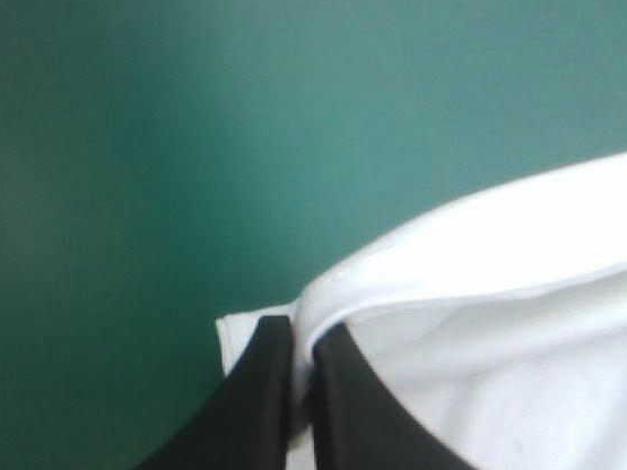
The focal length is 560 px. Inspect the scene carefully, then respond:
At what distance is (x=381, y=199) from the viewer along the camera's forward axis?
21.5cm

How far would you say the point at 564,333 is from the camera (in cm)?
19.2

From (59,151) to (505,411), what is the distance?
194 mm

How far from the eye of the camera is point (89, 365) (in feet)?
0.68

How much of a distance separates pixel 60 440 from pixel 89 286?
0.180ft

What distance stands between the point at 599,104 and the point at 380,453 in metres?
0.20

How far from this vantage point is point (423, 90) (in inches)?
8.79

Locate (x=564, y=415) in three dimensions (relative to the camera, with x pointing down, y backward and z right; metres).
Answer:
(0.059, -0.191, 0.082)

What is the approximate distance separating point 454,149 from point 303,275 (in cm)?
7.6

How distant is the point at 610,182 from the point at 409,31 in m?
0.10

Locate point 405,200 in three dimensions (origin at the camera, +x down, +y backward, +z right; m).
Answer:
(-0.013, -0.215, 0.035)

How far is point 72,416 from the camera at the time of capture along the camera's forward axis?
20.5 cm

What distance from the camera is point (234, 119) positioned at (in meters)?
0.23

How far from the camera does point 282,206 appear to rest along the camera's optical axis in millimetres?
217

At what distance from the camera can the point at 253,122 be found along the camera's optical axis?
22.4 centimetres

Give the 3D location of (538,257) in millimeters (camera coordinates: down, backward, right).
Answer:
(7, -192, 76)

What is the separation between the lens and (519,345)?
19.1cm

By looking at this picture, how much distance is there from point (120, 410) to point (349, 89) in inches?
5.91
